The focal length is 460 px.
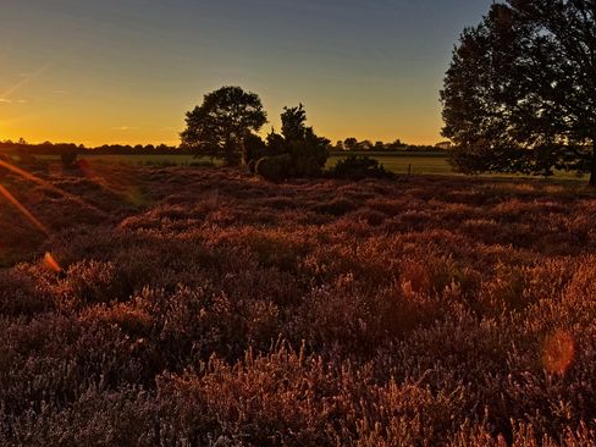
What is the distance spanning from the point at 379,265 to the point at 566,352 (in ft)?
9.88

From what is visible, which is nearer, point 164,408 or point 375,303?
point 164,408

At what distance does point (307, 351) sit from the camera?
3958 mm

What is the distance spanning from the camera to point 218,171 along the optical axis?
4034cm

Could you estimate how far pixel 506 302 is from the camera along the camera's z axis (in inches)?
198

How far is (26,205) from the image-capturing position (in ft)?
48.4

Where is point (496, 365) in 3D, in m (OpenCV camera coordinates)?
(1.26, 0.96, 3.55)

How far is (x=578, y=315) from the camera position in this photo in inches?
171

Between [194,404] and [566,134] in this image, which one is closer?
[194,404]

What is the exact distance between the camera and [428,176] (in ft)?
106

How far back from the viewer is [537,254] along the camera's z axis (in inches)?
320

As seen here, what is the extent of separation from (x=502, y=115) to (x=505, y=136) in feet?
3.24

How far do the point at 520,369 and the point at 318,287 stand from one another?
7.81ft

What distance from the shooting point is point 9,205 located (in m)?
14.7

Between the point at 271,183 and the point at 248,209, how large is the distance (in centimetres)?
1289

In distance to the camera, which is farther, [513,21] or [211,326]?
[513,21]

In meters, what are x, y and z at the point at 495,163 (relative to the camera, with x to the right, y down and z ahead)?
(9.08, -2.94, 25.73)

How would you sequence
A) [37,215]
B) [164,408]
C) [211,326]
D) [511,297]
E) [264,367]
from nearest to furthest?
[164,408] < [264,367] < [211,326] < [511,297] < [37,215]

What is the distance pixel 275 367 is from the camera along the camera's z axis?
10.4 feet

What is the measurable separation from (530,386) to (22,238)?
32.9 feet

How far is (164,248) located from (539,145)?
2149cm

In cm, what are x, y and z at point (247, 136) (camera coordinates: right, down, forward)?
(-501, -802, 4280)

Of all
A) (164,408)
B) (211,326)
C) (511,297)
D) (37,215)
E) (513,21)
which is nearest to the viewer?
(164,408)
